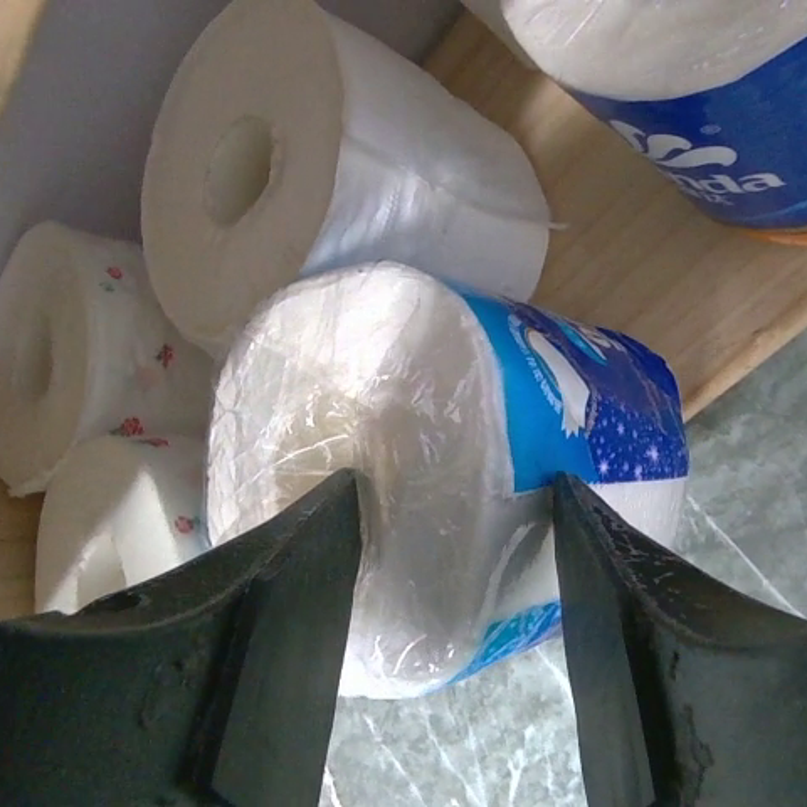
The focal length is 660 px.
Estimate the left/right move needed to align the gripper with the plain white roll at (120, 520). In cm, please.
Left 11.6 centimeters.
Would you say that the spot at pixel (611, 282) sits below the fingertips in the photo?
No.
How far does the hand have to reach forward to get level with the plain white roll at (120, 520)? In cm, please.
About 2.2 centimeters.
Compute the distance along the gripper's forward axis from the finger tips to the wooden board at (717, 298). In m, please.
About 0.085 meters.
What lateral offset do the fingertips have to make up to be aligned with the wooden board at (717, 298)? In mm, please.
Right 73 millimeters.
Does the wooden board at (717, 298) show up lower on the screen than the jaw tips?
No.
